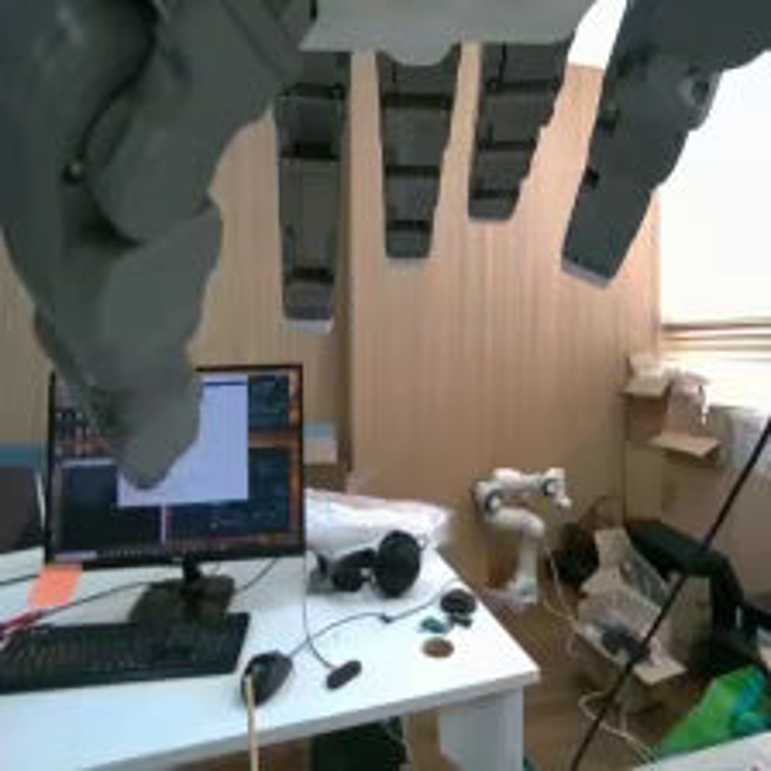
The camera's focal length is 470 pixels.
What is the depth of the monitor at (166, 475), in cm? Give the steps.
Real size ≈ 52.8 cm
Endpoints: (51, 478), (302, 473)
Apparent size = √((302 - 51)² + (478 - 473)²) = 251 px
Distance from the camera = focal length × real size / apparent size = 470 × 52.8 / 251 = 98.9 cm
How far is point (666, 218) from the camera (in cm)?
328.9
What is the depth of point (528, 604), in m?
2.677
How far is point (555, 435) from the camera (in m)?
3.024
